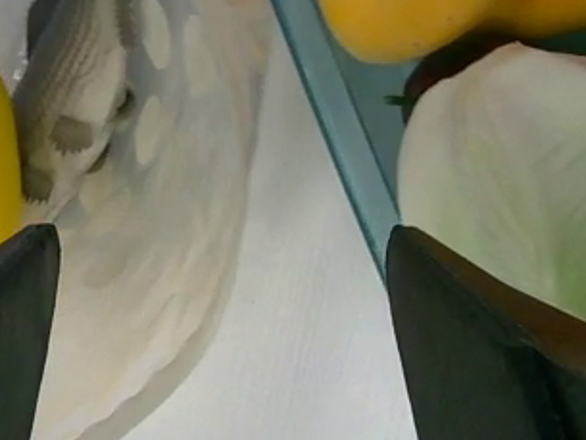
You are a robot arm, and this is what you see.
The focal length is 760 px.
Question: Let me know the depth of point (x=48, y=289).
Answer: 14.2 centimeters

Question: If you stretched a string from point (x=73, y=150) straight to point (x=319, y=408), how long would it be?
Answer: 16.1 centimeters

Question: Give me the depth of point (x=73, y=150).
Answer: 31.8 centimeters

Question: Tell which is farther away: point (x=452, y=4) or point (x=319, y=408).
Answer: Point (x=319, y=408)

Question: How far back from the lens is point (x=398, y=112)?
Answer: 25.4 centimeters

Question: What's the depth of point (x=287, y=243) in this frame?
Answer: 34.9 centimeters

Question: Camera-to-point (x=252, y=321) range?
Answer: 35.9 centimeters

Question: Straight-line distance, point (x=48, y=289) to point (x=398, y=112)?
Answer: 14.8 centimeters

